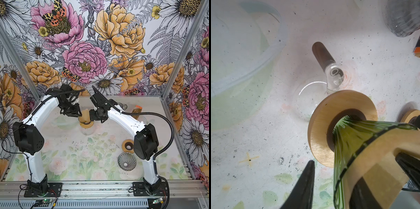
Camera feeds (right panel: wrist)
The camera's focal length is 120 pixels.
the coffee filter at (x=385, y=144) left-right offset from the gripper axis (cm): 3.7 to the right
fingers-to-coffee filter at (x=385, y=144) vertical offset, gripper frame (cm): 2.8 up
